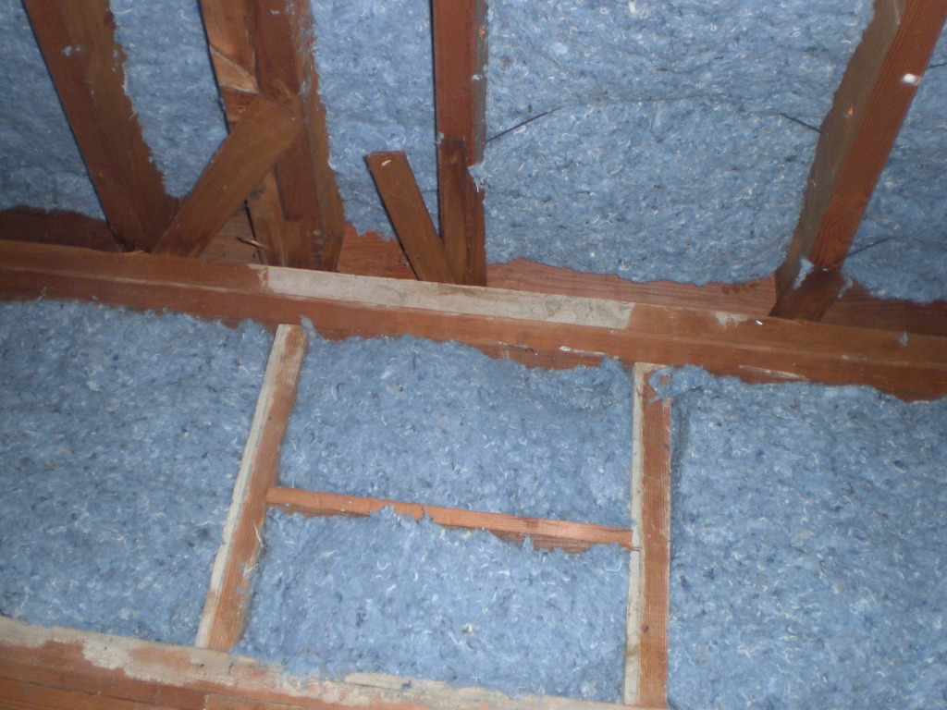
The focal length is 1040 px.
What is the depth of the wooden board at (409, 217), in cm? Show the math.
Edges: (382, 152), (437, 282)
True size ≈ 15.7 cm
Apparent size = √((437 − 382)² + (282 − 152)²) = 141 px
Distance from the camera = focal length × true size / apparent size = 1040 × 15.7 / 141 = 115.8 cm
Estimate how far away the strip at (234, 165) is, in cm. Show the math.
Edges: (285, 102), (173, 255)
True size ≈ 21.0 cm
Apparent size = √((285 − 173)² + (255 − 102)²) = 190 px
Distance from the camera = focal length × true size / apparent size = 1040 × 21.0 / 190 = 114.9 cm
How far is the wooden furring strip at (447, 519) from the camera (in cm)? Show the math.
Edges: (268, 495), (632, 542)
True size ≈ 37.9 cm
Apparent size = √((632 − 268)² + (542 − 495)²) = 367 px
Distance from the camera = focal length × true size / apparent size = 1040 × 37.9 / 367 = 107.4 cm
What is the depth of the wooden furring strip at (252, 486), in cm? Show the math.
Edges: (293, 324), (215, 650)
True size ≈ 35.8 cm
Apparent size = √((293 − 215)² + (650 − 324)²) = 335 px
Distance from the camera = focal length × true size / apparent size = 1040 × 35.8 / 335 = 111.1 cm
